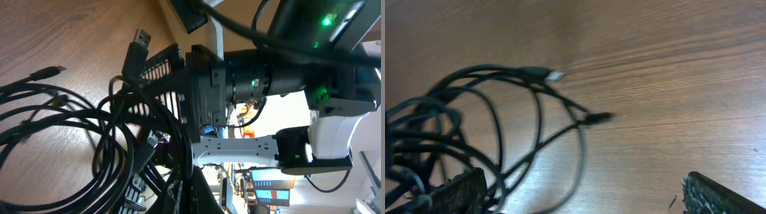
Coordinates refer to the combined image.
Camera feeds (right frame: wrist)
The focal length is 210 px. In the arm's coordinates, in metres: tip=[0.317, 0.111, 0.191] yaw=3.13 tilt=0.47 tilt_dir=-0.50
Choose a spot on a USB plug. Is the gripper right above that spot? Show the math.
USB plug: at (552, 74)
Spot straight below the gripper: (650, 101)
Gap right in the image ≈ -0.150 m
Gap up in the image ≈ 0.031 m
Image right, in the arm's axes = (cos(yaw), sin(yaw)) = (cos(3.13), sin(3.13)) = (-1.000, 0.012)
Image up, in the arm's axes = (-sin(yaw), cos(yaw)) = (-0.012, -1.000)
Move = gap right · image right + gap up · image up = -0.150 · (-1.000, 0.012) + 0.031 · (-0.012, -1.000) = (0.150, -0.033) m
Goal = tip + move = (0.317, 0.111) + (0.150, -0.033) = (0.467, 0.078) m
Length of the move = √(0.150² + (-0.033)²) = 0.154 m
Lined up (within 0.02 m)? 0.154 ≥ 0.02, so no
